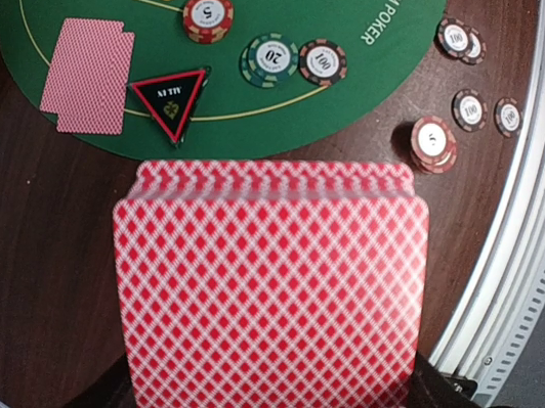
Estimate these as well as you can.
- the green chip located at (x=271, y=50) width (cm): 4.0
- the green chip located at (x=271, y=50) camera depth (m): 0.261
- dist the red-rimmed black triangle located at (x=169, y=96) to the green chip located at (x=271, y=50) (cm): 8.8
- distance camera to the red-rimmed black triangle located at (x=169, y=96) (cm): 25.3
